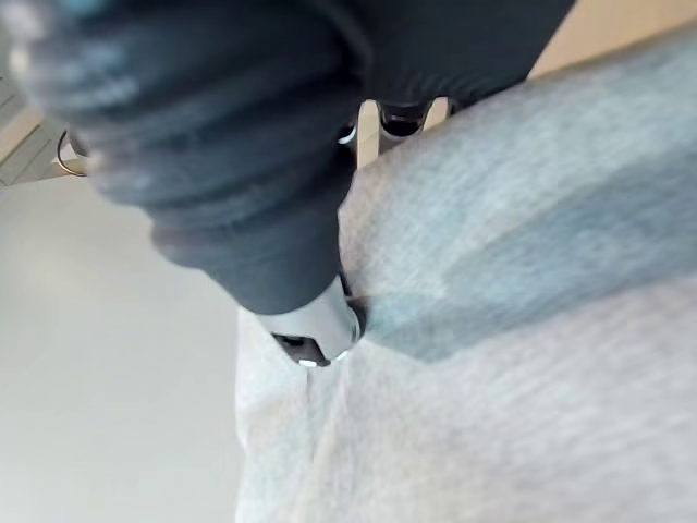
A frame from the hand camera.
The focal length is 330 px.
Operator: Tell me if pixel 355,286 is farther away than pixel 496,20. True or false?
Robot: True
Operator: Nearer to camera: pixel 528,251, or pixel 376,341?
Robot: Pixel 528,251
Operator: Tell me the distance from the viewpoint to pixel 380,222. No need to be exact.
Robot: 4 inches
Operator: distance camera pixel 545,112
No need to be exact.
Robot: 3 inches
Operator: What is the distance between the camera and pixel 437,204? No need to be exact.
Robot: 3 inches
